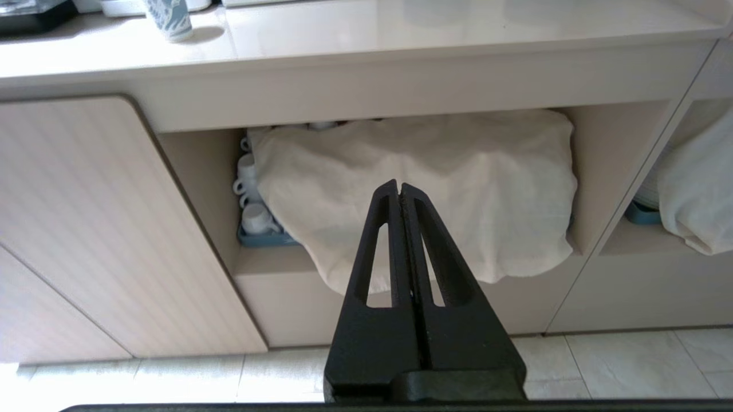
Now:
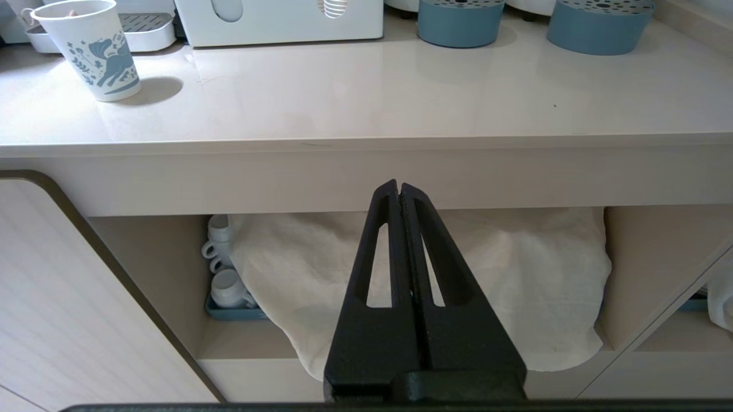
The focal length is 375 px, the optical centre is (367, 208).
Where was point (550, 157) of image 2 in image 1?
[501, 62]
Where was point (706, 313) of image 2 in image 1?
[659, 223]
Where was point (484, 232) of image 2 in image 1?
[467, 155]
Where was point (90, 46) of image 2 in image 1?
out of view
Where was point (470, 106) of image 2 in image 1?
[442, 31]
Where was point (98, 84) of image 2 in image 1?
[166, 28]
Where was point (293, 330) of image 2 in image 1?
[312, 246]
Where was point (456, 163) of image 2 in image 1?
[432, 71]
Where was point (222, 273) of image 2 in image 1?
[250, 207]
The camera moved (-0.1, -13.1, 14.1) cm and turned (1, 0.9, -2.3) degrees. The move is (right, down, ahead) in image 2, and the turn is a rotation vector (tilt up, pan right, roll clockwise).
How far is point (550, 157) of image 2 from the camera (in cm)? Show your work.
Match in image 1: (501, 62)
Lens distortion: small
Corrected for the turn = (501, 62) rotated by (-1, -0.9, 2.3) degrees = (499, 76)
Shift in y = 76 − 157 = -81 px
Pixels from centre = 76 − 208 = -132 px
Depth = (focal length × move down − pixels from centre × move ahead) / shift = (375 × (-13.1) − (-132) × 14.1) / (-81) = (-4912.5 − (-1861.2)) / (-81) = -3051.3 / (-81) = 37.7 cm
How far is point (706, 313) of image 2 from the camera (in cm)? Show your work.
Match in image 1: (659, 223)
Lens distortion: small
Corrected for the turn = (659, 223) rotated by (-1, -0.9, 2.3) degrees = (649, 241)
Shift in y = 241 − 313 = -72 px
Pixels from centre = 241 − 208 = 33 px
Depth = (focal length × move down − pixels from centre × move ahead) / shift = (375 × (-13.1) − 33 × 14.1) / (-72) = (-4912.5 − 465.3) / (-72) = -5377.8 / (-72) = 74.7 cm
